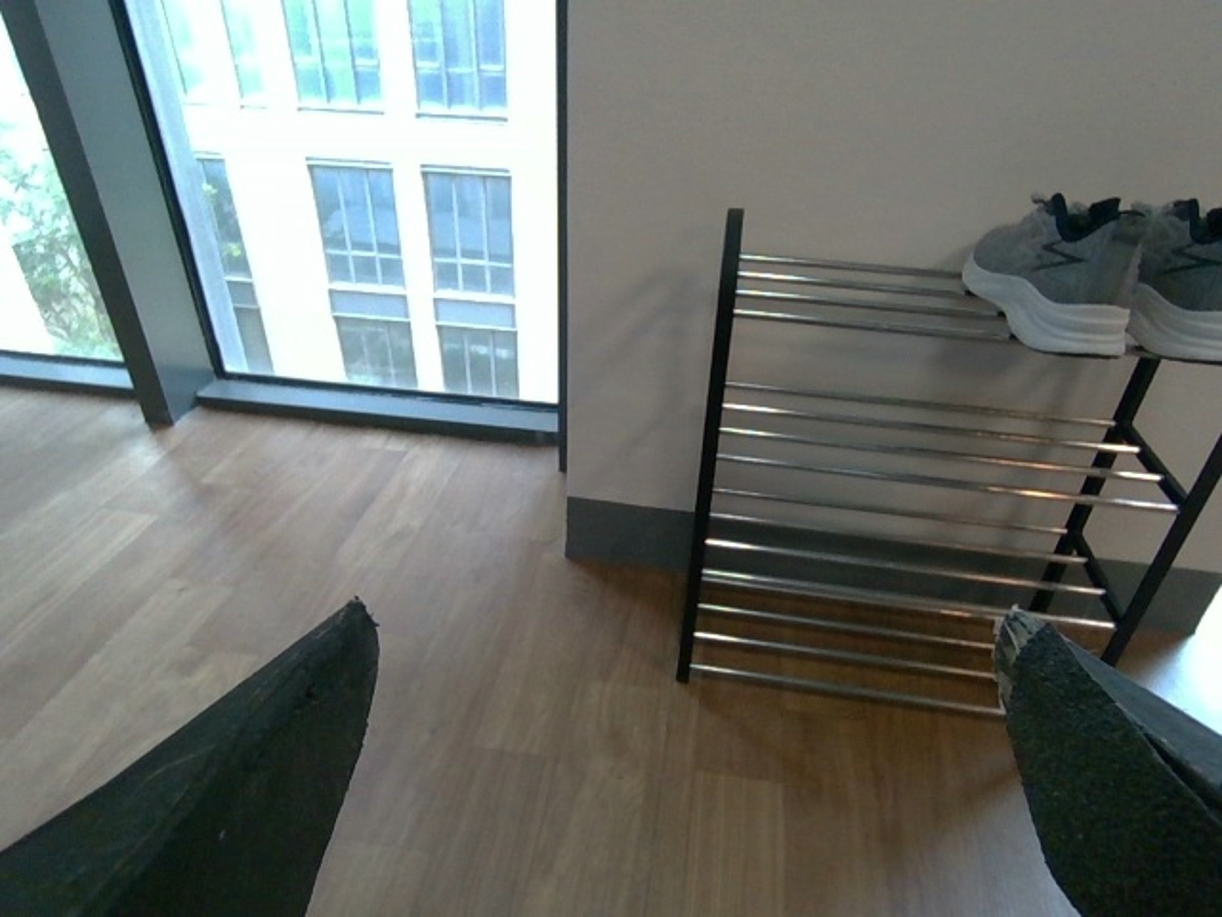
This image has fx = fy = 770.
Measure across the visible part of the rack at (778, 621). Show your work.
Physical span ≈ 47.4 cm
Edges: (703, 445), (1206, 501)
Apparent span = √((1206 − 703)² + (501 − 445)²) = 506 px
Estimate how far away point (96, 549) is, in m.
1.138
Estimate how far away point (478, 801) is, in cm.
77.8
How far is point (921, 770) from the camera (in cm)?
80.0
